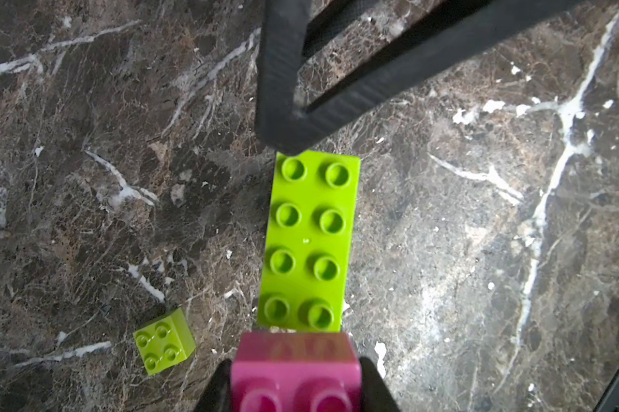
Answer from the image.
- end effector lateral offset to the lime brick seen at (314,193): Right by 1 cm.
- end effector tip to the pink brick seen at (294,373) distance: 3 cm.
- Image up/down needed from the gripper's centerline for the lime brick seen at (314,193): Up.
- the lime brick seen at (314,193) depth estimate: 12 cm.
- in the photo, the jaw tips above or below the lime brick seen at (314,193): Below.
